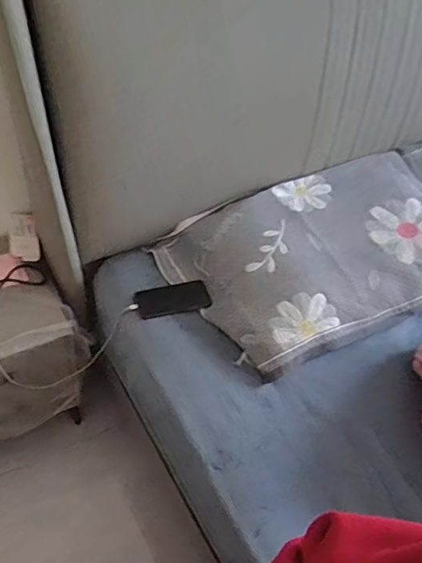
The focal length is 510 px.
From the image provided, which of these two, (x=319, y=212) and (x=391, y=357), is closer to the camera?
(x=391, y=357)

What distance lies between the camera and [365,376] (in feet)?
3.582

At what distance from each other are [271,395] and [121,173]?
717mm

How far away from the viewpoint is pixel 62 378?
119.2 centimetres

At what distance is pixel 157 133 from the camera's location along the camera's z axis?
1.330 metres

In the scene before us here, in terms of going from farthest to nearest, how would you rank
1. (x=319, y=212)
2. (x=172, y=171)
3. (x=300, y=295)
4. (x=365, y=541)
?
(x=172, y=171) → (x=319, y=212) → (x=300, y=295) → (x=365, y=541)

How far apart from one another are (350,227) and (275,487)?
609mm

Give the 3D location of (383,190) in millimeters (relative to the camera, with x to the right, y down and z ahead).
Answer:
(383, -192, 1305)

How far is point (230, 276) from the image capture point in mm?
1144

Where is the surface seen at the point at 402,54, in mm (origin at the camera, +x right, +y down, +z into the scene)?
(396, -466, 1286)

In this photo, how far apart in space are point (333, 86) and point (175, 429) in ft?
2.624

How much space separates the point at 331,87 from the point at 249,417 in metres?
0.721

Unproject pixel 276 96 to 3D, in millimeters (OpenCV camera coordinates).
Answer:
(129, -383, 1235)

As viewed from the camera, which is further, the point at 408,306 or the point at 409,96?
the point at 409,96

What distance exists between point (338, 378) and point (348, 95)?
626 millimetres

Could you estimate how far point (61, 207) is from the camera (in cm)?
105.0

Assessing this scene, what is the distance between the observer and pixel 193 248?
1198mm

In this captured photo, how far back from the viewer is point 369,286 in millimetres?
1160

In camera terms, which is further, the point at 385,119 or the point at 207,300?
the point at 385,119

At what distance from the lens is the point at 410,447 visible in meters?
0.994

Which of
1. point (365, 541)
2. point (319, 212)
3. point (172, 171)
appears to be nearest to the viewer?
point (365, 541)

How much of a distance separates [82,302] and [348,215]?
2.120ft

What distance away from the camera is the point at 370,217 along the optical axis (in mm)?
1274
